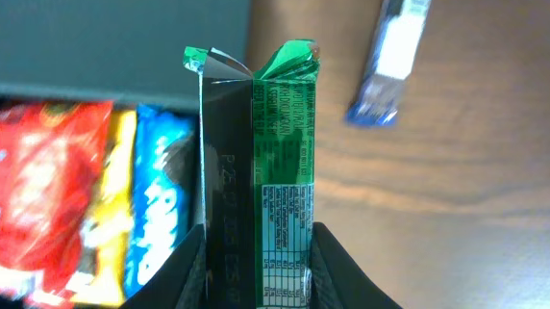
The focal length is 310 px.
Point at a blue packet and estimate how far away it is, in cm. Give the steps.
Pixel: (163, 169)
Edges: (133, 200), (188, 205)
Size in pixels = √((188 - 133)² + (205 - 200)²) = 55 px
True size ≈ 4.2 cm
Depth = focal length × true size / size in pixels = 310 × 4.2 / 55 = 23.7 cm
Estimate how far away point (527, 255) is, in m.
0.278
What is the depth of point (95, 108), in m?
0.213
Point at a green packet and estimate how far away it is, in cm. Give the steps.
Pixel: (258, 105)
Edges: (201, 180), (313, 173)
Size in pixels = √((313 - 201)² + (180 - 173)²) = 112 px
True size ≈ 2.9 cm
Depth = focal length × true size / size in pixels = 310 × 2.9 / 112 = 8.0 cm
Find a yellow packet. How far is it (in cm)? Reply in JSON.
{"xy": [95, 283], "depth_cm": 23.5}
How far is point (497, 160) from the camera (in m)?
0.269
